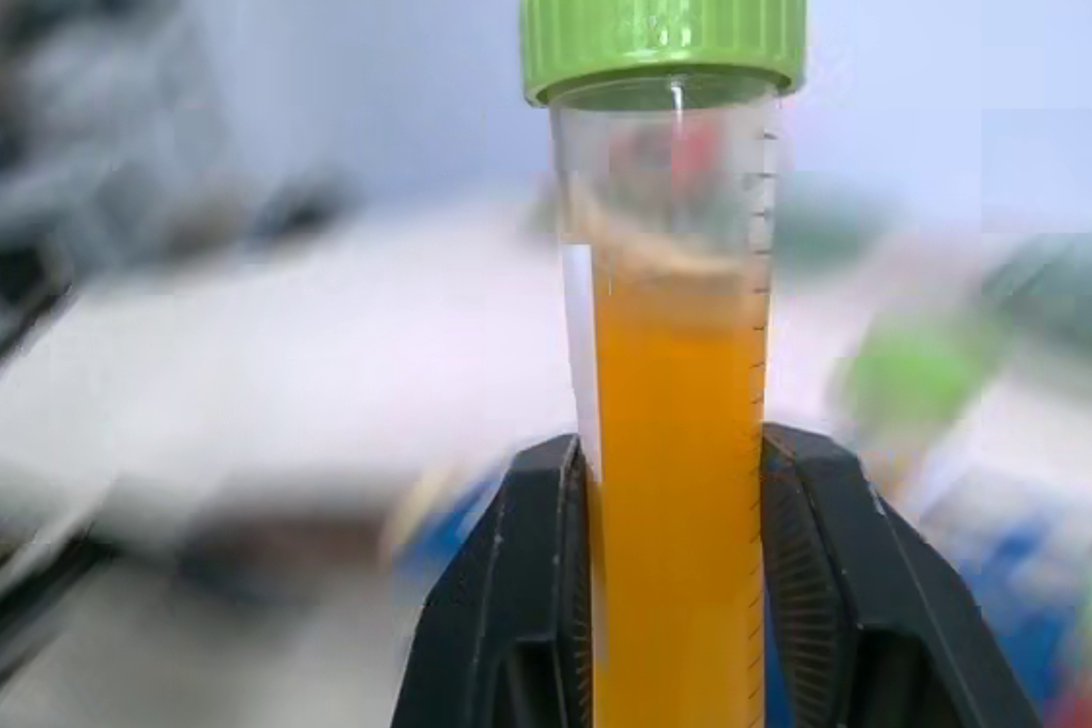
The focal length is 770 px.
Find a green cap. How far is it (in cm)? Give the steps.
Location: (584, 32)
Edge pixels: (522, 44), (805, 44)
Size in pixels = 805 - 522 = 283 px
Real size: about 2.9 cm
Distance = focal length * real size / size in pixels = 770 * 2.9 / 283 = 7.9 cm
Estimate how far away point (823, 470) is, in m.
0.085
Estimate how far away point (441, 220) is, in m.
0.776
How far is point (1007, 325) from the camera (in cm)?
44.7
